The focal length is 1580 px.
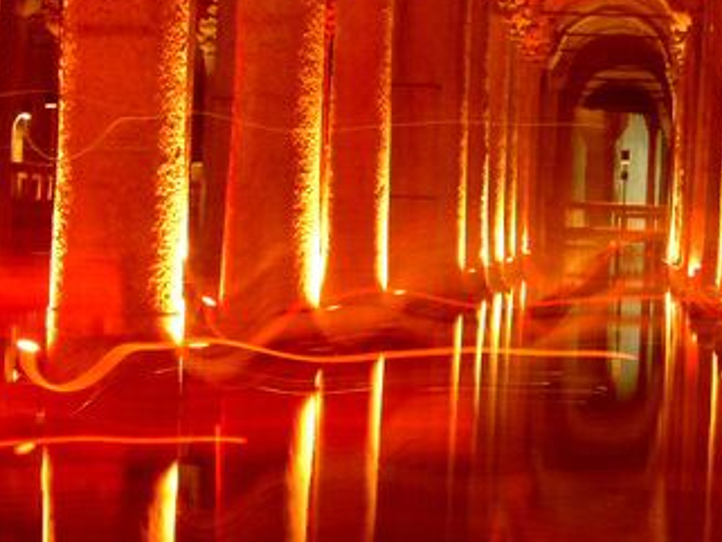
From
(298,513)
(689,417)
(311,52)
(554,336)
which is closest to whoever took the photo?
(298,513)

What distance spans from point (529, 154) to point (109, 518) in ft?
96.2

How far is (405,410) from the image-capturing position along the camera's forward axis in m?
10.1

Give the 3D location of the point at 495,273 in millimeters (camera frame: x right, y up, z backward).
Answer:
(2162, -36, -25306)

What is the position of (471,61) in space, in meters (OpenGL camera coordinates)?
(1.66, 3.15, -23.86)

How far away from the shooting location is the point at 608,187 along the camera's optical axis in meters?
60.7

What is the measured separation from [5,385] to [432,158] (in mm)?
8301

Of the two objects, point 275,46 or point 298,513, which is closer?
point 298,513

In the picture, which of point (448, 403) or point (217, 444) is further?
point (448, 403)

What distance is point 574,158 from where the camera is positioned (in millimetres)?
56589

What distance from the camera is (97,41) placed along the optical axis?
935 centimetres

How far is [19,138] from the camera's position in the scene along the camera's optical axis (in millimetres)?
28626

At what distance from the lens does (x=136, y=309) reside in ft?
31.5

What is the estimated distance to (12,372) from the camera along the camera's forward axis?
32.0 ft

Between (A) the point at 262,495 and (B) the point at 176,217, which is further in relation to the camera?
(B) the point at 176,217

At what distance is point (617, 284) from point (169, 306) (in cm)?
1797

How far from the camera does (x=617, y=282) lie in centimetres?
2770

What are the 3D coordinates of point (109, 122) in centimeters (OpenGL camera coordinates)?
(-146, 86, -932)

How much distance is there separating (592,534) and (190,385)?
4.61m

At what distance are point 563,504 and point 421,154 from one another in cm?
1053

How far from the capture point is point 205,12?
3266cm

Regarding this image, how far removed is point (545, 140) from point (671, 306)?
1968cm

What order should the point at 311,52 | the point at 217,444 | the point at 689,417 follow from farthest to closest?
1. the point at 311,52
2. the point at 689,417
3. the point at 217,444
